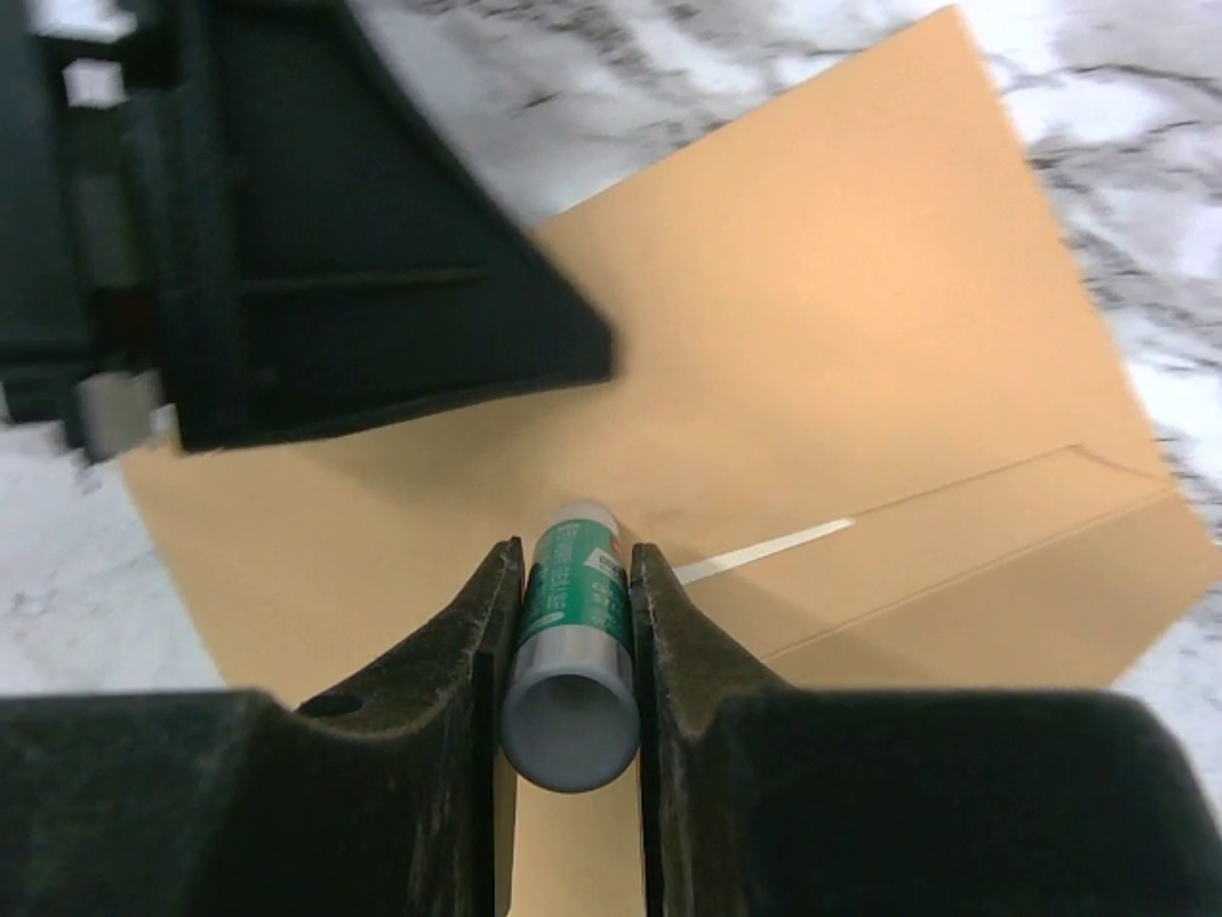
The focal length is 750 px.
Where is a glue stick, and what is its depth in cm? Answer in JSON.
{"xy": [569, 721], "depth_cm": 10.3}
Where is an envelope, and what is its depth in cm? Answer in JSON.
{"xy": [863, 339], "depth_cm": 16.1}
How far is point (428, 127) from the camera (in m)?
0.120
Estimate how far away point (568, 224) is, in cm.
16.7
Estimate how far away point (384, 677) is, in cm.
8.4
